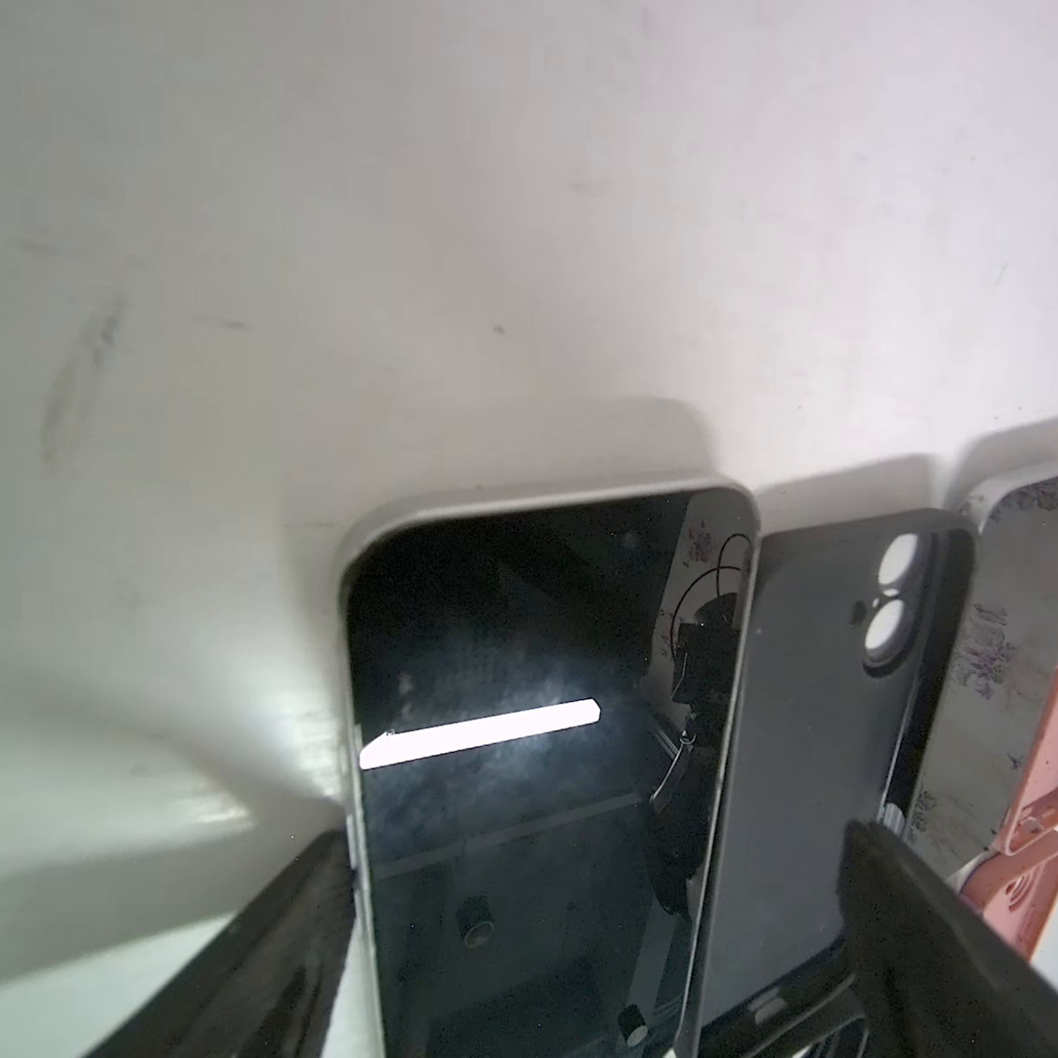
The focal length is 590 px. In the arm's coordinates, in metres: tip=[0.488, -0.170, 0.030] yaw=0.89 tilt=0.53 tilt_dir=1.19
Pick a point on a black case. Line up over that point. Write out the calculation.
Black case: at (810, 698)
Where the gripper would land: (564, 796)
Gap right in the picture ≈ 0.066 m
Gap up in the picture ≈ -0.005 m (measured parallel to the ground, though from here the point appears above the landing spot)
Picture right, in the arm's axes = (cos(yaw), sin(yaw)) = (cos(0.89), sin(0.89)) = (0.629, 0.777)
Picture up, in the arm's axes = (-sin(yaw), cos(yaw)) = (-0.777, 0.629)
Move = gap right × picture right + gap up × picture up = 0.066 × (0.629, 0.777) + (-0.005) × (-0.777, 0.629) = (0.045, 0.048) m
Goal = tip + move = (0.488, -0.170) + (0.045, 0.048) = (0.533, -0.122) m
Length of the move = √(0.045² + 0.048²) = 0.066 m
Lined up before moving (within 0.02 m)? 0.066 ≥ 0.02, so no
